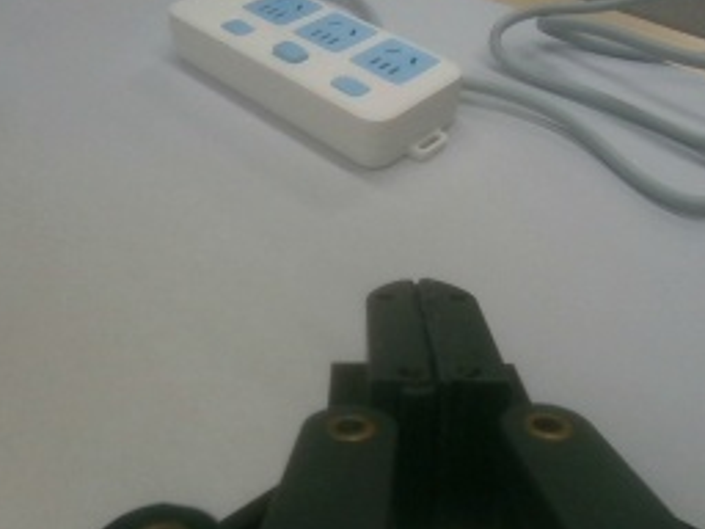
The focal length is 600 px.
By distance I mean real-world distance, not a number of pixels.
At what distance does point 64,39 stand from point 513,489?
402 millimetres

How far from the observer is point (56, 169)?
29.1 cm

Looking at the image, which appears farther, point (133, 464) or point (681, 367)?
point (681, 367)

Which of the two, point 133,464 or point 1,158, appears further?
point 1,158

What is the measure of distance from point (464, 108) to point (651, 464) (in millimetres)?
209

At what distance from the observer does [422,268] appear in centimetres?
25.1

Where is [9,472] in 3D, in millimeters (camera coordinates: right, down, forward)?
(-109, 66, 188)

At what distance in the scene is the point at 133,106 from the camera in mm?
329

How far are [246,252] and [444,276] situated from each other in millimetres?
84

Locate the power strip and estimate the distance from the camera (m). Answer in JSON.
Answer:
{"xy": [315, 61], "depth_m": 0.306}

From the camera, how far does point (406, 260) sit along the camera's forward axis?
25.4 centimetres

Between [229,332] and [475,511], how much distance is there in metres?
0.16

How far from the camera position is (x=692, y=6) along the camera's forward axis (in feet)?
6.47

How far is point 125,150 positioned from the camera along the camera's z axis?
302 millimetres

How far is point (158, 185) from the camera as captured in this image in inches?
11.20

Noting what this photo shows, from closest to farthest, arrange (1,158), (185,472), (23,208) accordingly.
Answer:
(185,472)
(23,208)
(1,158)

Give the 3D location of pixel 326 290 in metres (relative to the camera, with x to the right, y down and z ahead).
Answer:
(-0.010, 0.011, 0.242)

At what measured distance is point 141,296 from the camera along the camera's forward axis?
0.24 m
